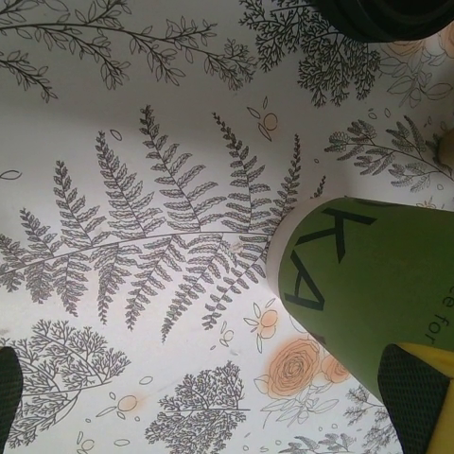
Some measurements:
The black lid — how much sideways and how much up or down to line up?
(A) right: 6.1 centimetres; down: 8.1 centimetres
(B) right: 6.1 centimetres; up: 8.1 centimetres
(C) left: 6.1 centimetres; up: 8.1 centimetres
(D) left: 6.1 centimetres; down: 8.1 centimetres
-> B
Would moving the gripper 10 centimetres in its pointing direction leave it still before the black lid?
(A) No
(B) Yes
-> A
